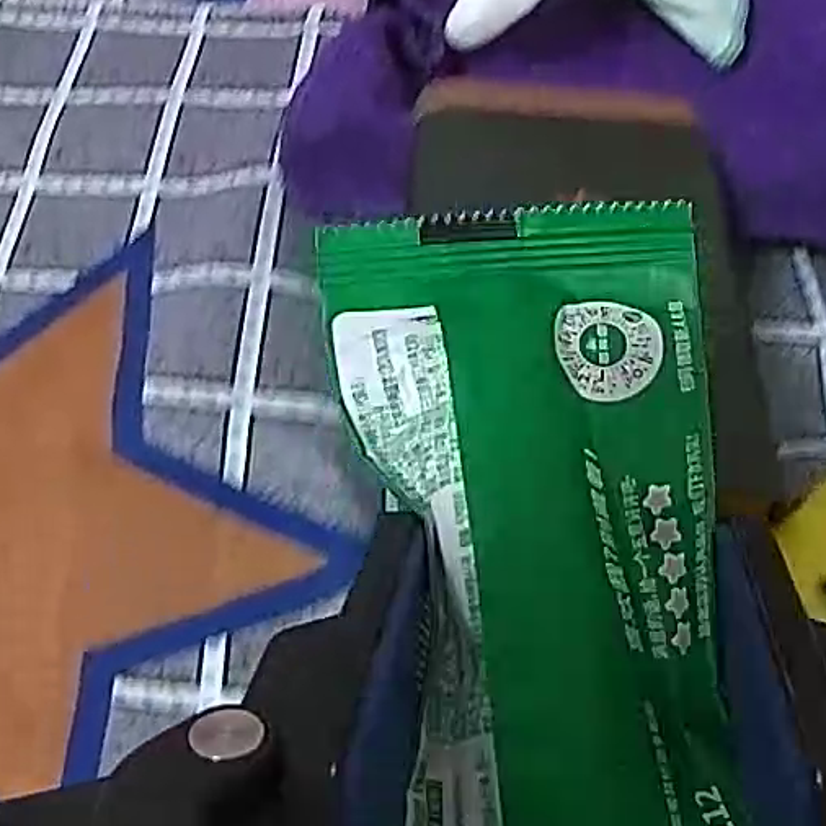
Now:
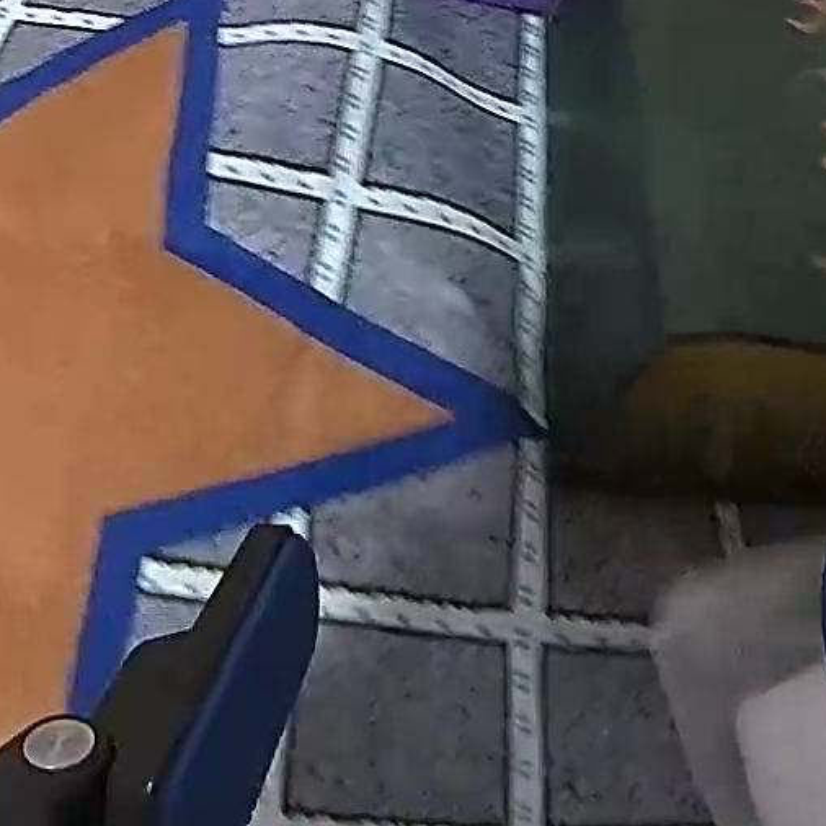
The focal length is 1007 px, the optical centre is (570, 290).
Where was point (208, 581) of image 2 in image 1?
[157, 692]
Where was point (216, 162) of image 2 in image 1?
[149, 384]
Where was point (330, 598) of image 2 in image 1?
hidden
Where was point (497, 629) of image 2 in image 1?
hidden
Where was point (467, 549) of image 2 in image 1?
hidden
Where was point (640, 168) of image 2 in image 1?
hidden
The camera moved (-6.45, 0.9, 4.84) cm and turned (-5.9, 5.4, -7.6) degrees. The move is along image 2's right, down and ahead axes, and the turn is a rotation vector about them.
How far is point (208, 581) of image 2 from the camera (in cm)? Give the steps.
Same point in image 1: (157, 692)
Lens distortion: too large to triangulate
Estimated depth ≈ 15.3 cm
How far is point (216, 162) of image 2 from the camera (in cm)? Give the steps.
Same point in image 1: (149, 384)
Lens distortion: too large to triangulate
Estimated depth ≈ 19.0 cm
